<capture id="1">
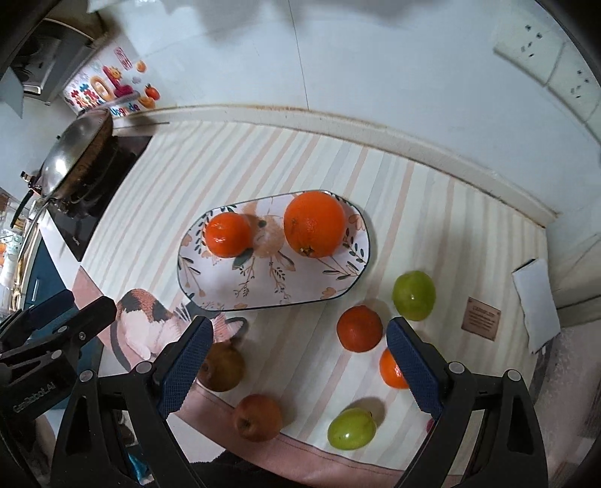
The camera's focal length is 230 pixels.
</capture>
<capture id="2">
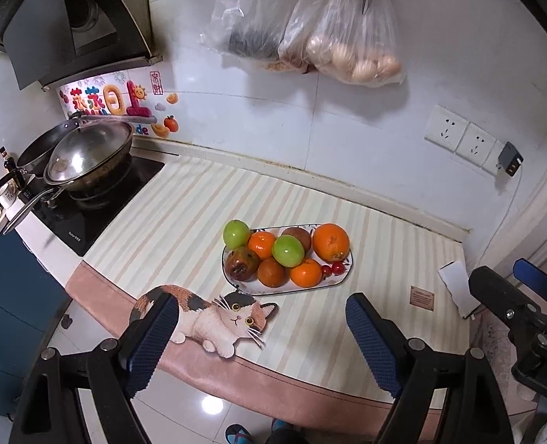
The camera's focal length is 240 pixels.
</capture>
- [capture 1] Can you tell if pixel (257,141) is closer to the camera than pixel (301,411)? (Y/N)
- N
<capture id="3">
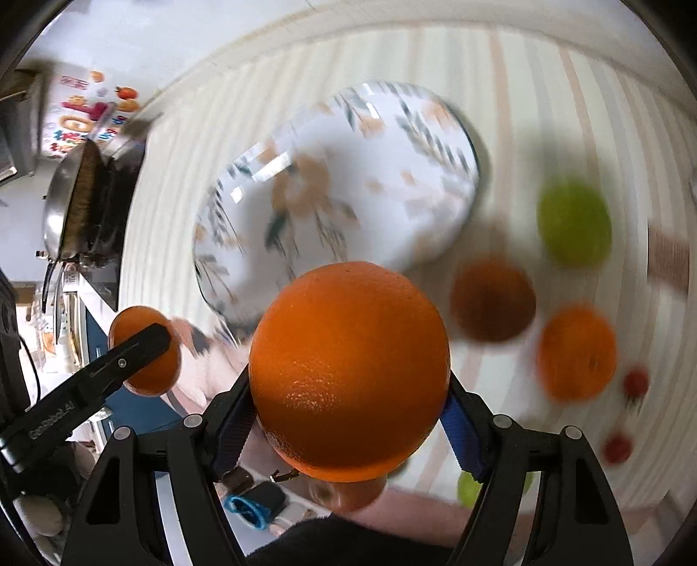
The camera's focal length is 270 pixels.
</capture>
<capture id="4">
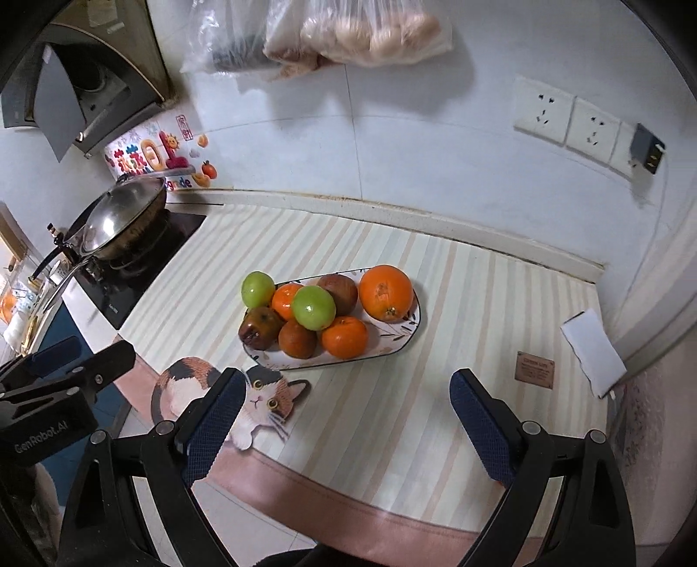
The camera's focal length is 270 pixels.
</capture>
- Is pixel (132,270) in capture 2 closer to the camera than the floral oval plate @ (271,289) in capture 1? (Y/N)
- N
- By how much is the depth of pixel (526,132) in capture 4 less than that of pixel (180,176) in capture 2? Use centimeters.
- 39.8 centimeters
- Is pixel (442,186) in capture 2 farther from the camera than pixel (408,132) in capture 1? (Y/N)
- Y
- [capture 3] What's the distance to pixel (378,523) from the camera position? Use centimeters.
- about 20.1 centimeters
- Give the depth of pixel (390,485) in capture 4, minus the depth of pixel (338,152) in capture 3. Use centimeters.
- 7.0 centimeters
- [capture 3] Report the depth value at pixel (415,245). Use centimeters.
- about 18.0 centimeters
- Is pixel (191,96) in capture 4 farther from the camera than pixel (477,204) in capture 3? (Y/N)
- Y
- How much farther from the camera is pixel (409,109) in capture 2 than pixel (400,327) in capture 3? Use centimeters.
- 34.2 centimeters
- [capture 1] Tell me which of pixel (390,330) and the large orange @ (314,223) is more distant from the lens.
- the large orange @ (314,223)
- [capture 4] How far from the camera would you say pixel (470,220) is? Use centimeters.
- about 46.9 centimeters
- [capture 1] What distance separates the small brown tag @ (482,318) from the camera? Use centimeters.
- about 25.8 centimeters
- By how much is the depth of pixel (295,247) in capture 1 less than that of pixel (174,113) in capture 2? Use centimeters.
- 37.4 centimeters
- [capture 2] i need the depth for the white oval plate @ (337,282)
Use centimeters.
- about 46.5 centimeters
